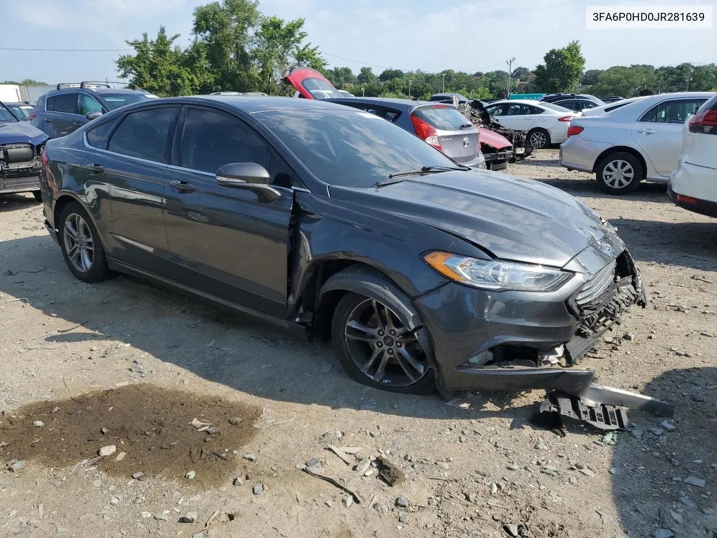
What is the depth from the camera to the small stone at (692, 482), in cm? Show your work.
Edges: (683, 479), (705, 484)
True span across the line of sight ≈ 10.1 cm
Span in pixels = √((705 − 683)² + (484 − 479)²) = 23 px
Focal length ≈ 580 px
Depth = focal length × true span ÷ span in pixels = 580 × 10.1 ÷ 23 = 254.7 cm
